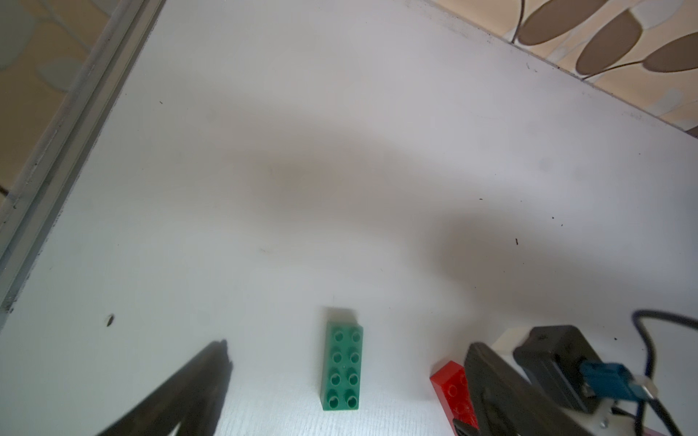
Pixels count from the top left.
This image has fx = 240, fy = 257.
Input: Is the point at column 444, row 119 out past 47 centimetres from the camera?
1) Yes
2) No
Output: 2
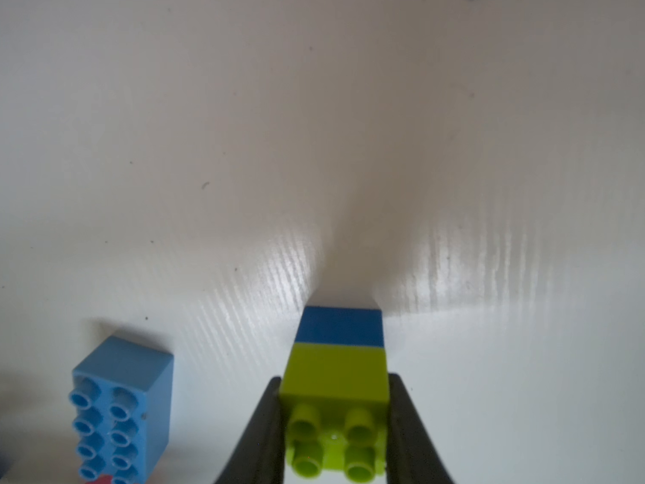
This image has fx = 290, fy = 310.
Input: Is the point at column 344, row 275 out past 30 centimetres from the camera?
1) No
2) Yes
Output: 1
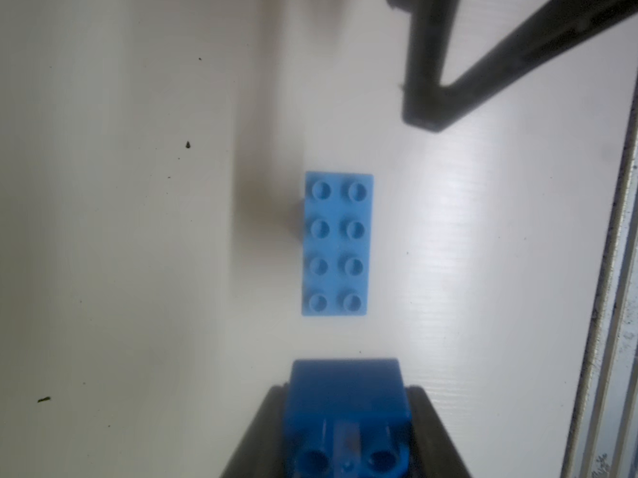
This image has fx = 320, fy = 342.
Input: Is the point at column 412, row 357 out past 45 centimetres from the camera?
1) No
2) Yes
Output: 1
